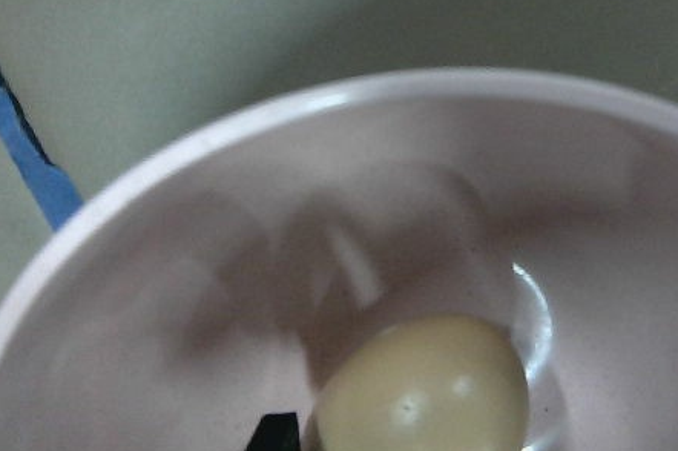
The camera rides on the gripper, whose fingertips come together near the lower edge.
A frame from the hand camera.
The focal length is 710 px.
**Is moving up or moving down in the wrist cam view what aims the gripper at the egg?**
up

